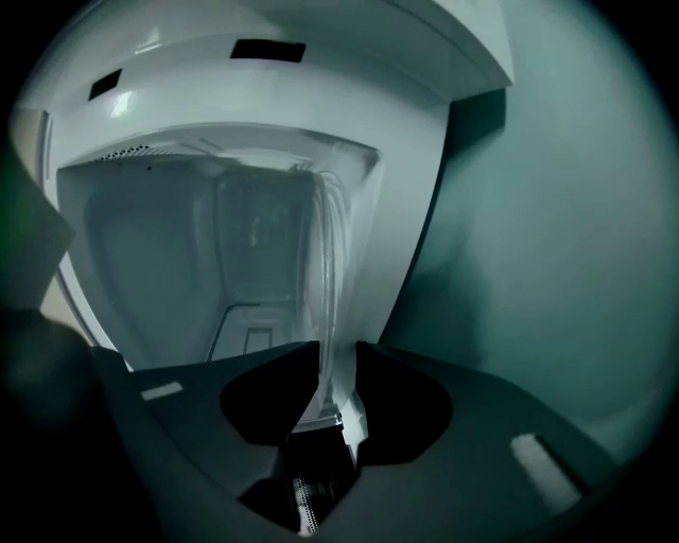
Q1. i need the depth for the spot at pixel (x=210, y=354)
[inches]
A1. 8.1 in

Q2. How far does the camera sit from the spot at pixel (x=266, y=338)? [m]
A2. 0.282 m

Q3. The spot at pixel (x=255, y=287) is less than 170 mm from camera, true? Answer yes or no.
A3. No

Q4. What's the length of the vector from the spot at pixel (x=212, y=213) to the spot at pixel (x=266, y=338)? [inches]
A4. 9.6 in

